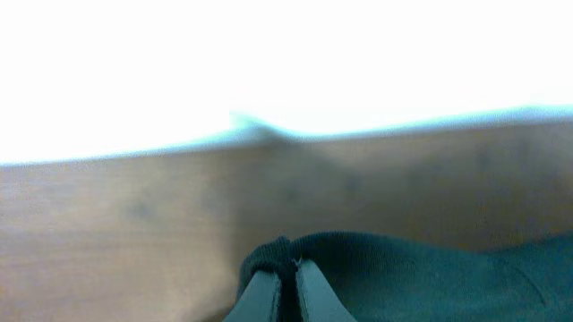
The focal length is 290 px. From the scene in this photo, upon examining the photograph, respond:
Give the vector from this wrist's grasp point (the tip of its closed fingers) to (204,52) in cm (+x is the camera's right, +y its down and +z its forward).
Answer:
(-8.9, -15.1, 21.5)

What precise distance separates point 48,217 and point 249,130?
0.28m

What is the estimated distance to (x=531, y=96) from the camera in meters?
0.51

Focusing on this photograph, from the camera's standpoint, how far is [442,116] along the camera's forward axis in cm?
50.9

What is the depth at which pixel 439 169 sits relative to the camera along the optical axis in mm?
463

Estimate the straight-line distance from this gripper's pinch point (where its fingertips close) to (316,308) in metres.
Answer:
0.04

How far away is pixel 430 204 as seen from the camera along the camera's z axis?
43.1cm

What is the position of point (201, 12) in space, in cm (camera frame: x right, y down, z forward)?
(-8.2, -14.1, 27.3)

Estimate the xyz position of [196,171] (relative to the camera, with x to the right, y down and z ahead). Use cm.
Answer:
(-13.0, 1.4, 40.9)

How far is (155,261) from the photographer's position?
0.35m

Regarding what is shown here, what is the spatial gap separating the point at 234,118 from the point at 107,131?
0.553 feet

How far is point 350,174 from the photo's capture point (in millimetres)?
438

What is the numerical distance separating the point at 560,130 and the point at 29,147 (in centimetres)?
87.3

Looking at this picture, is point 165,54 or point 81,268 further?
point 81,268

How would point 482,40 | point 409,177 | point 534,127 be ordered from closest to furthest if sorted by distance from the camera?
point 482,40 → point 409,177 → point 534,127

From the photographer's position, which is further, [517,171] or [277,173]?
[517,171]

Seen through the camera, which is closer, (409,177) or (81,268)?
(81,268)

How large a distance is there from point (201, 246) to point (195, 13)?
0.859 feet

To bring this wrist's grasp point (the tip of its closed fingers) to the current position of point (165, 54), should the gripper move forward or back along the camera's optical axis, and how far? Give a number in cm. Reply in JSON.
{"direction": "forward", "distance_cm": 20.7}

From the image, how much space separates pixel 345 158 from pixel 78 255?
37.1 cm

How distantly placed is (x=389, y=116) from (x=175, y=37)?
340 mm

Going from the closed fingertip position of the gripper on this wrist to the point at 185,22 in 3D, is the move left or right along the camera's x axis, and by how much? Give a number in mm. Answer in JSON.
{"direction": "left", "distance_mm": 99}

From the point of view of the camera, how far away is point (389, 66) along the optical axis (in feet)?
1.24

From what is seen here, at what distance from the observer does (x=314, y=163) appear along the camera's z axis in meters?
0.44

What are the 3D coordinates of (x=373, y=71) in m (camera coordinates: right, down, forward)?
(0.111, -0.118, 0.379)

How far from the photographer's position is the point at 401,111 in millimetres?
472

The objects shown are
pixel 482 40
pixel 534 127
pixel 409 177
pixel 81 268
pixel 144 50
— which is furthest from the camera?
pixel 534 127
